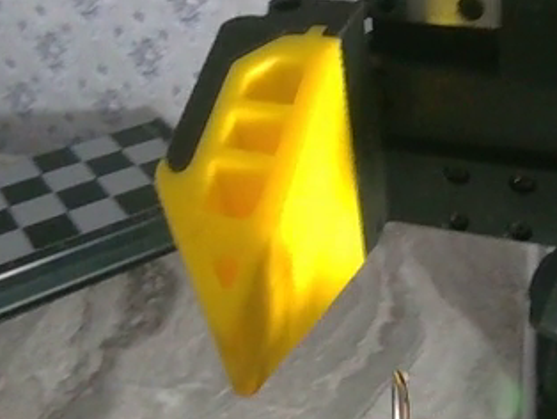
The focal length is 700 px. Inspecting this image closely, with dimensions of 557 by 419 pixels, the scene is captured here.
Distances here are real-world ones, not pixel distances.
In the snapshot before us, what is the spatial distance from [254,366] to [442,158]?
2.87 inches

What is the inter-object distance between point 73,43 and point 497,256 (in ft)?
1.71

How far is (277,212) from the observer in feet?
0.37

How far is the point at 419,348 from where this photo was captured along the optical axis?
1.726ft

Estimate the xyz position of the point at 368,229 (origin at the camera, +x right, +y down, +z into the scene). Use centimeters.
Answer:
(2.1, 0.5, 16.4)

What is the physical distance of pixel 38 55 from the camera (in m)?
0.84

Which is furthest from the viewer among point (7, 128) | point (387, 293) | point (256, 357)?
point (7, 128)

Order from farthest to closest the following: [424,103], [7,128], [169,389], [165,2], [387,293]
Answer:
[7,128]
[165,2]
[387,293]
[169,389]
[424,103]

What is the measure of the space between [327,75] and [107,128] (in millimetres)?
773

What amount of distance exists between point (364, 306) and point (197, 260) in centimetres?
46.9

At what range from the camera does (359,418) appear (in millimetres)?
478

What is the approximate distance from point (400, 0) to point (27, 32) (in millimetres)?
757

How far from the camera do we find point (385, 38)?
159mm

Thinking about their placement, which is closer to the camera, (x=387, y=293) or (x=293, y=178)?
(x=293, y=178)

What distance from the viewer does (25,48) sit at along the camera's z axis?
840 millimetres

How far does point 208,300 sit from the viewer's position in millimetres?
111

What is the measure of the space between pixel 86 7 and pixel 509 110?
0.71 metres

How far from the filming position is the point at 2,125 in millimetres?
915

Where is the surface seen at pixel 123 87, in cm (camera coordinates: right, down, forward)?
(-17.3, -13.9, 82.8)

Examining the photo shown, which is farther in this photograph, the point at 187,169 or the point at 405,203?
the point at 405,203

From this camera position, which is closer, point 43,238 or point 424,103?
point 424,103

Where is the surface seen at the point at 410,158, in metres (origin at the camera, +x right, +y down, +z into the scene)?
(0.032, -0.012, 0.163)

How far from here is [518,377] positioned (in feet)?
1.61
